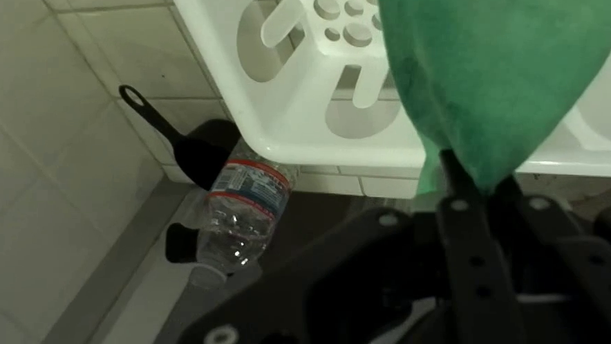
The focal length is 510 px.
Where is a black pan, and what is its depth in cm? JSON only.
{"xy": [202, 147], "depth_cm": 51.9}
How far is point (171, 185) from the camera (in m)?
0.643
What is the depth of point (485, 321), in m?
0.079
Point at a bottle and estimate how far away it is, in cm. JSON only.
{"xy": [249, 194], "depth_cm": 40.5}
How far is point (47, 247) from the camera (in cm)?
48.9
